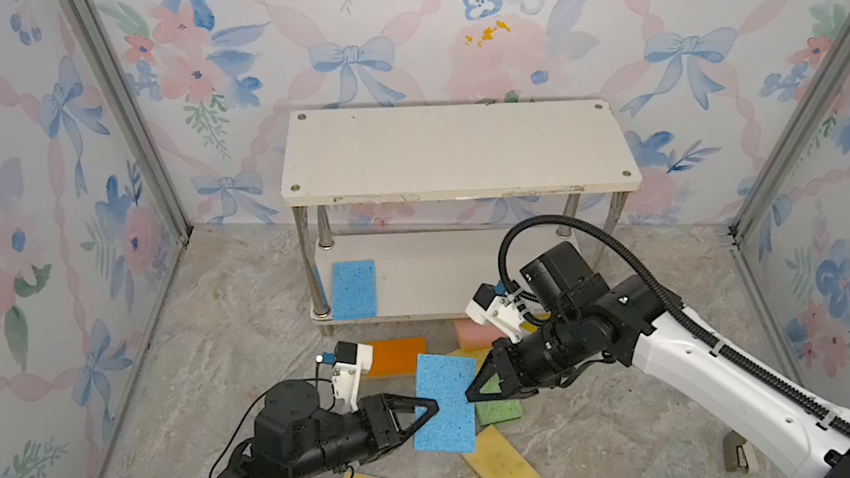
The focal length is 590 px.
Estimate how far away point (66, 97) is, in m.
0.886
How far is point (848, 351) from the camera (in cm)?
95.8
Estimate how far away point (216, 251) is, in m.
1.201
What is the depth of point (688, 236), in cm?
122.6
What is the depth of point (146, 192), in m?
1.138
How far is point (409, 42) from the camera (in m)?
0.966
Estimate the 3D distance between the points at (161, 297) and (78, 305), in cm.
27.2
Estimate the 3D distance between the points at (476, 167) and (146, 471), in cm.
68.3
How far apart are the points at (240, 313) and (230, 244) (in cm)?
18.8
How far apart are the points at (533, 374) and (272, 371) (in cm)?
52.9
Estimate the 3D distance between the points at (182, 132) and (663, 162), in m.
0.921
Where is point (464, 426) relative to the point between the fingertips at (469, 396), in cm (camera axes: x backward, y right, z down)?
1.8, -0.7, 3.5
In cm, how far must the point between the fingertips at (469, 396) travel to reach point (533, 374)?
10.8
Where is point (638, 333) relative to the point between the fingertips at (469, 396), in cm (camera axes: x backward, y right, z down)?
20.3, 14.3, -9.6
